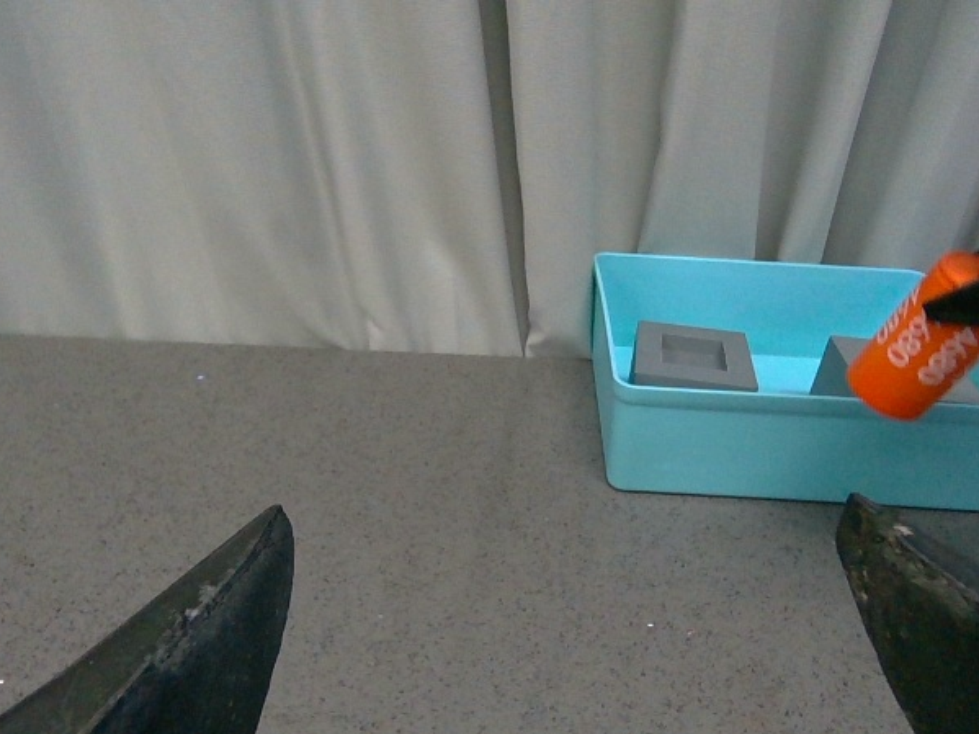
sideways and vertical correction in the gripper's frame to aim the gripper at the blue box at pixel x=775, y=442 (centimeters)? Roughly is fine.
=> Right by 19 cm; down by 19 cm.
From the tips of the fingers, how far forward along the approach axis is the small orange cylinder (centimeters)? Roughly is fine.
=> 23 cm.
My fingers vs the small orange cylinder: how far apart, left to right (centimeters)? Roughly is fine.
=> Right by 21 cm.
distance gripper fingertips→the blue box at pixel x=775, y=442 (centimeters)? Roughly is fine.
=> 41 cm.
